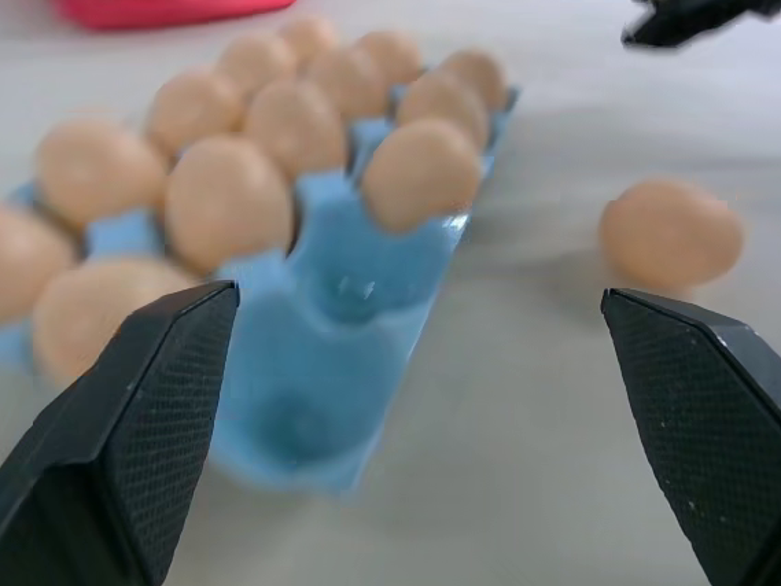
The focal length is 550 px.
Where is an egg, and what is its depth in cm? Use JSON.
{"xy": [666, 232], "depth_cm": 18.7}
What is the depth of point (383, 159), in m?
0.184
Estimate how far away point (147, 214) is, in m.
0.160
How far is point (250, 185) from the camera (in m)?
0.157
